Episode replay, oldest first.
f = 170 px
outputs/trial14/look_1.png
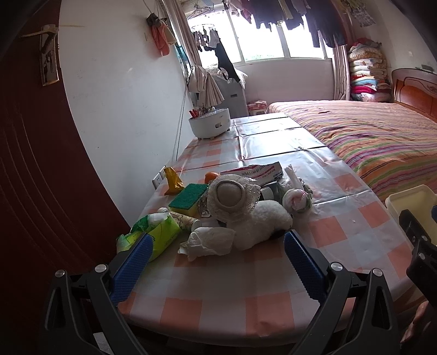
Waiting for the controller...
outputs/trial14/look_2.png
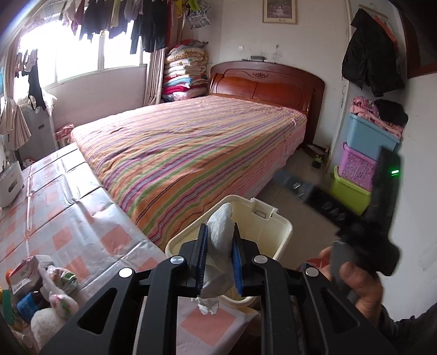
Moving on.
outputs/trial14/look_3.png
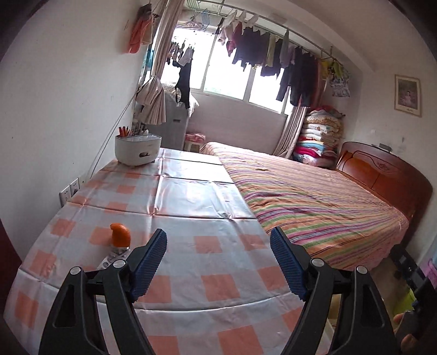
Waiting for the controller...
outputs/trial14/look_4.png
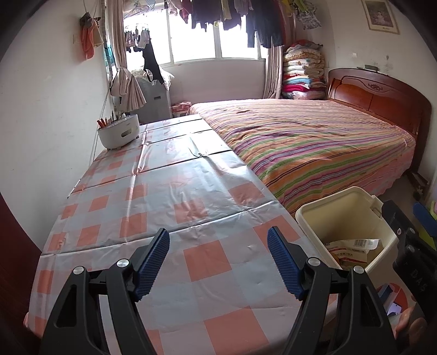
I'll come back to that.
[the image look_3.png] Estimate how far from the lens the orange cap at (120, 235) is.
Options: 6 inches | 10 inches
10 inches
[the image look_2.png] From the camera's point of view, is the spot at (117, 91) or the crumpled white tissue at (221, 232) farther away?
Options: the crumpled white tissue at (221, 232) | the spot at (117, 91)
the spot at (117, 91)
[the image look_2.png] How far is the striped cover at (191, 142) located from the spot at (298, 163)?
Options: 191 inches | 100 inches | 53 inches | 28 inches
53 inches
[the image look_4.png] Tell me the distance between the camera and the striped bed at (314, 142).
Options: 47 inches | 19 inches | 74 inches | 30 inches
19 inches
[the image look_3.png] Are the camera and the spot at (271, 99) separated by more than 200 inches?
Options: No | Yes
No
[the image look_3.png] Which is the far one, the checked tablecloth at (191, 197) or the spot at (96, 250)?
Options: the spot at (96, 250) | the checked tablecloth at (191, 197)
the checked tablecloth at (191, 197)
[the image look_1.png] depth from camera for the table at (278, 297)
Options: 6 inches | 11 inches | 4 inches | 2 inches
6 inches
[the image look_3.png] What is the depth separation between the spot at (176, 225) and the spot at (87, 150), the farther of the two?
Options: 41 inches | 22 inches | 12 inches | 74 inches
12 inches
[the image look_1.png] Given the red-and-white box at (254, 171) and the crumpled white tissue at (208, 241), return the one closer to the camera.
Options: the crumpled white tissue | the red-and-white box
the crumpled white tissue
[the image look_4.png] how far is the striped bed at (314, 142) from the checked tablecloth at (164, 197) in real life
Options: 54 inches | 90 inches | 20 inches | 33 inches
20 inches
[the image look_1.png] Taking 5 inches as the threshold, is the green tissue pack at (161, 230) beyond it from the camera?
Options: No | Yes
Yes
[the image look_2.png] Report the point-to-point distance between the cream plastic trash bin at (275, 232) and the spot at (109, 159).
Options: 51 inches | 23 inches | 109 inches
23 inches
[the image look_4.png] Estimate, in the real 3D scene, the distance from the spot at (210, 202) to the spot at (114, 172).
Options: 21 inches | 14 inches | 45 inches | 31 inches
14 inches
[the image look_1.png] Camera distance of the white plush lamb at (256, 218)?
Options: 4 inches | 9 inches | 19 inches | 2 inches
9 inches
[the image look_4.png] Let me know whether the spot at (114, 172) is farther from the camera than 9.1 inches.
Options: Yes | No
Yes
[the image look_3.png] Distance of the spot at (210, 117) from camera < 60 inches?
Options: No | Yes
No
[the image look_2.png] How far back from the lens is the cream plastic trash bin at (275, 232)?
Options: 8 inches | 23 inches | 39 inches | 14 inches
14 inches
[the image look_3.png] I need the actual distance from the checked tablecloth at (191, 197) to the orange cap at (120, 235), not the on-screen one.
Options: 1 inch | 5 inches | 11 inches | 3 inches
11 inches
